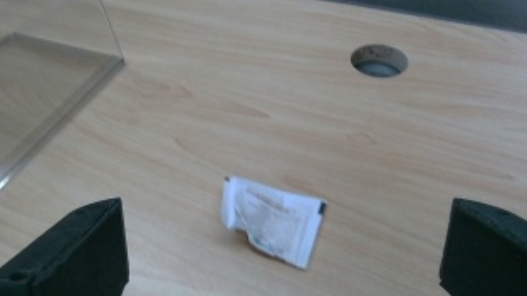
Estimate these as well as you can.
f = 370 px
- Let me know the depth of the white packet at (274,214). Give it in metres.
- 0.23 m
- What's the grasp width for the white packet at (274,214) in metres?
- 0.06 m
